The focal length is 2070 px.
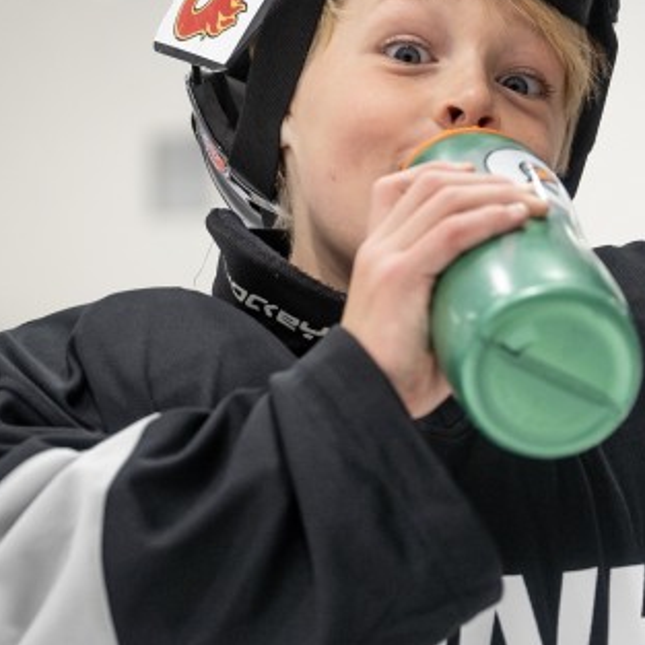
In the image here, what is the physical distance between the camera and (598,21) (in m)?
1.09

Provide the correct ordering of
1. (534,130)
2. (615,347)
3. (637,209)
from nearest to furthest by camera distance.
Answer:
(615,347) → (534,130) → (637,209)

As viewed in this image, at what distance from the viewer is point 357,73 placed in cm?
102

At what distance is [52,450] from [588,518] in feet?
0.90

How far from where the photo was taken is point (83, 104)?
12.2 metres

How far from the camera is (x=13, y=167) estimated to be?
12.2 m

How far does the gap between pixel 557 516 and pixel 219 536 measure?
252 mm

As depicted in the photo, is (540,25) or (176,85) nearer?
(540,25)

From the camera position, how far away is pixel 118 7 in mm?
12238

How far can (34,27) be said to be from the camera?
40.5 feet

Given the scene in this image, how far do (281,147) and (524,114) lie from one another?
0.49 ft

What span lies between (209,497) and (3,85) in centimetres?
1175

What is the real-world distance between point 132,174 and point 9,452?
36.6ft

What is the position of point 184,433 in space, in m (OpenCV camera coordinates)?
(-0.05, 0.04, 0.83)

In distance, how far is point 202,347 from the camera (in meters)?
0.99

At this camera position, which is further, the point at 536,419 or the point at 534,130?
the point at 534,130

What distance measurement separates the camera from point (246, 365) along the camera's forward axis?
0.98 metres

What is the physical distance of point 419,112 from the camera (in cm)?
99

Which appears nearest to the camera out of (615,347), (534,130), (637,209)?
(615,347)

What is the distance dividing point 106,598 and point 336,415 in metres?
0.11

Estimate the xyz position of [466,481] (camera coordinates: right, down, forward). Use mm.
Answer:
(69, 76, 987)

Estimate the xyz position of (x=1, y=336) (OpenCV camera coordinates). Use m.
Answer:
(-0.15, 0.01, 1.00)
